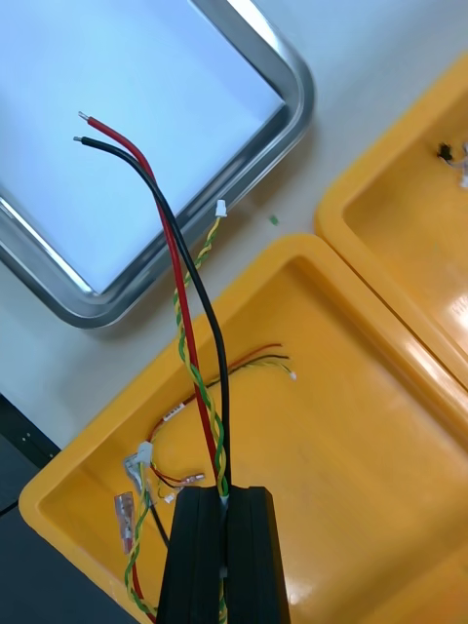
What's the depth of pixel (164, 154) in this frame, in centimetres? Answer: about 30.0 centimetres
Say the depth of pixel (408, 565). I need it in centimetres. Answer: about 35.3 centimetres
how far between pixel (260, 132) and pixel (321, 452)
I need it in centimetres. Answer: about 27.1 centimetres
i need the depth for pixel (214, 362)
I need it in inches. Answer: about 12.9 inches
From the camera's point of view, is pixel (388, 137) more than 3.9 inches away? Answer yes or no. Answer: yes
